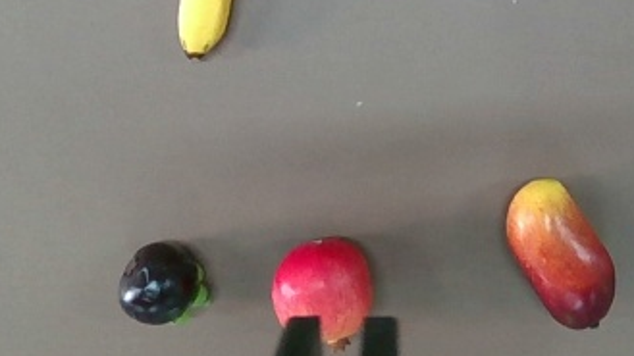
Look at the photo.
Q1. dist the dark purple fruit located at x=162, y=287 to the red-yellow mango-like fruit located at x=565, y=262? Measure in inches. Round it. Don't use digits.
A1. Twelve inches.

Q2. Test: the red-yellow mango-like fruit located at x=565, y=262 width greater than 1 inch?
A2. Yes.

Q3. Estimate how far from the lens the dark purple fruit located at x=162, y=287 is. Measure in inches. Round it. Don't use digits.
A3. Twenty-two inches.

